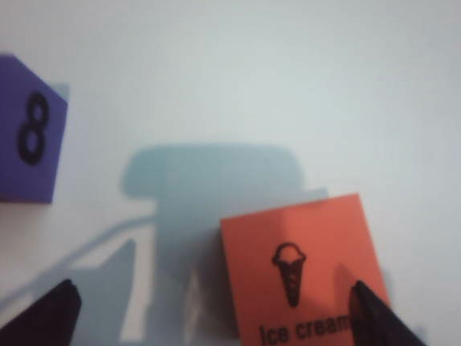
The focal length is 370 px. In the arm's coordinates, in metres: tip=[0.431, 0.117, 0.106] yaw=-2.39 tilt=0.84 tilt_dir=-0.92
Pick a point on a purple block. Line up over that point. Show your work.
Purple block: pixel (26, 112)
Spot straight below the gripper: (212, 278)
Error right in the picture ≈ -0.077 m
Error up in the picture ≈ 0.064 m
Picture right, in the arm's axes = (cos(yaw), sin(yaw)) = (cos(-2.39), sin(-2.39)) = (-0.731, -0.683)
Picture up, in the arm's axes = (-sin(yaw), cos(yaw)) = (0.683, -0.731)
Move = error right × picture right + error up × picture up = -0.077 × (-0.731, -0.683) + 0.064 × (0.683, -0.731) = (0.100, 0.006) m
New position = tip + move = (0.431, 0.117) + (0.100, 0.006) = (0.531, 0.123) m
Length of the move = √(0.100² + 0.006²) = 0.100 m
Lined up before moving (within 0.02 m)? 0.100 ≥ 0.02, so no
